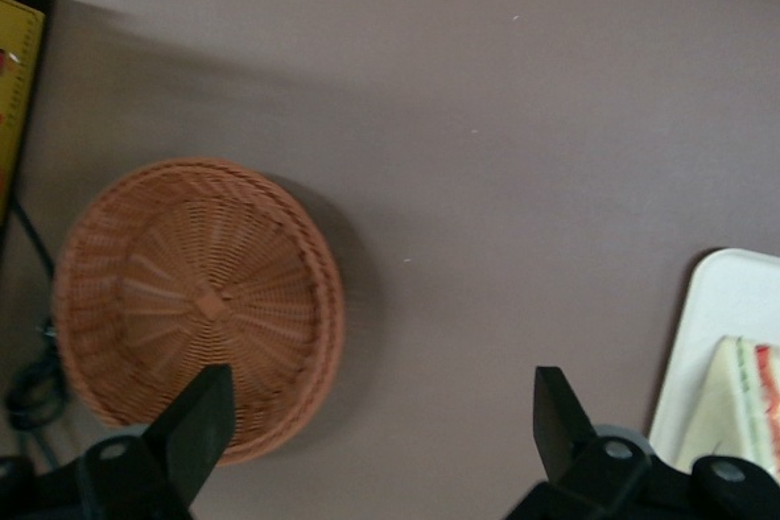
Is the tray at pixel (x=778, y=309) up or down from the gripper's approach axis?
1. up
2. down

2.

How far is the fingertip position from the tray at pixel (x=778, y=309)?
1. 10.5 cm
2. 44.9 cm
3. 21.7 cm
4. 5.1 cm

2.

